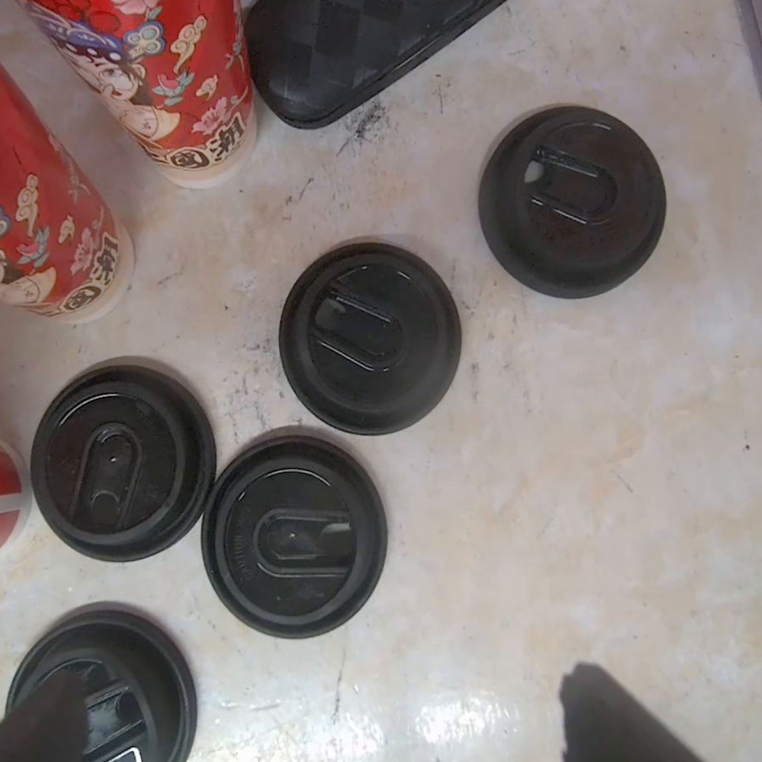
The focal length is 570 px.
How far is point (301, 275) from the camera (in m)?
0.28
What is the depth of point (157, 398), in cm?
27.2
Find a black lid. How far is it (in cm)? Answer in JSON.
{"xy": [573, 187], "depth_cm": 27.3}
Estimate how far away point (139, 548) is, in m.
0.27
